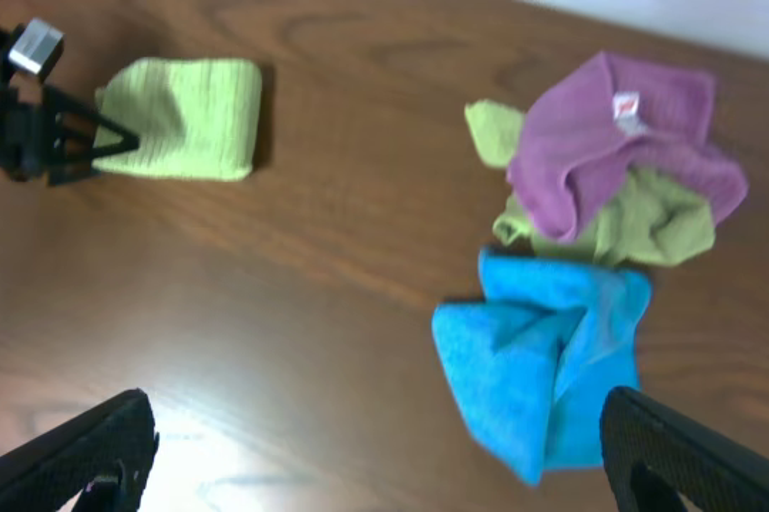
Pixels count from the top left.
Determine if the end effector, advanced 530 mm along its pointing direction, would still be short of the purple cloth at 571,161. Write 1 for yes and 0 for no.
0

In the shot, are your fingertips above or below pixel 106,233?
Below.

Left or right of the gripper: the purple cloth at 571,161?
Right.

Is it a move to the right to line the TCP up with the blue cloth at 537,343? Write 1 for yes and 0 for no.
1

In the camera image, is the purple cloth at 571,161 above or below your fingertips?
Above.

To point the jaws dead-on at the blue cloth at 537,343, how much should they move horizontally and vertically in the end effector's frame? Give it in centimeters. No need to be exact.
Right 14 cm; down 16 cm.

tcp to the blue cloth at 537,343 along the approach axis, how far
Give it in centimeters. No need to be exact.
25 cm.

